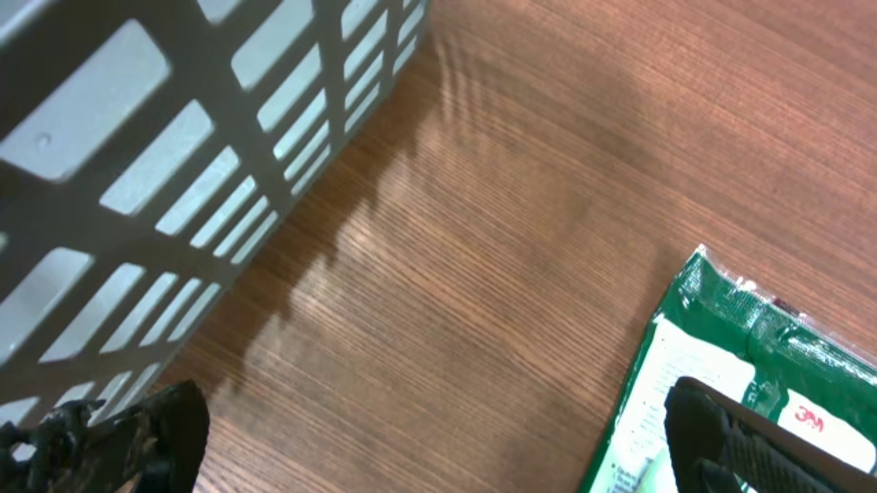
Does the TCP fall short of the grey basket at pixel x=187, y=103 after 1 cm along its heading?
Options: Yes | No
Yes
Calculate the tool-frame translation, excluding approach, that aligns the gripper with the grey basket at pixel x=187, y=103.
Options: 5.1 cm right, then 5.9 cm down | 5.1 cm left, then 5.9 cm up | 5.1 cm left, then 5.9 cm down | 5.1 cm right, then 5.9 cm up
5.1 cm left, then 5.9 cm up
